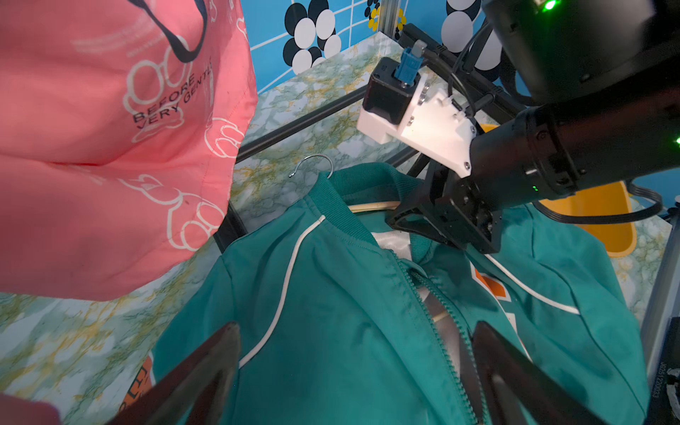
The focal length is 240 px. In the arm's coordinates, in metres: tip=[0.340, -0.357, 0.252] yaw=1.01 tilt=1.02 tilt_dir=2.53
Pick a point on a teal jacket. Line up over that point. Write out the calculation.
Teal jacket: at (352, 362)
Where the gripper would land: (342, 342)
Offset right in the picture ≈ 0.008 m
Offset up in the picture ≈ -0.010 m
Picture right, in the arm's axes = (cos(yaw), sin(yaw)) = (cos(1.01), sin(1.01)) = (0.532, 0.847)
Picture up, in the arm's axes = (-sin(yaw), cos(yaw)) = (-0.847, 0.532)
Move = offset right × picture right + offset up × picture up = 0.008 × (0.532, 0.847) + (-0.010) × (-0.847, 0.532) = (0.013, 0.001) m
New position = tip + move = (0.340, -0.357) + (0.013, 0.001) = (0.353, -0.356) m
Length of the move = √(0.013² + 0.001²) = 0.013 m
Lined up before the move (within 0.02 m)? 0.013 < 0.02, so yes
